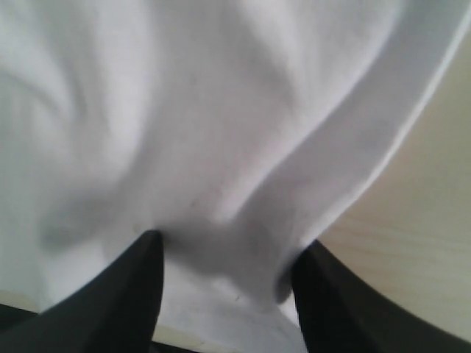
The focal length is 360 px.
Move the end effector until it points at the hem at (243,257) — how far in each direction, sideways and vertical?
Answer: Approximately 0.4 cm to the right and 0.3 cm down.
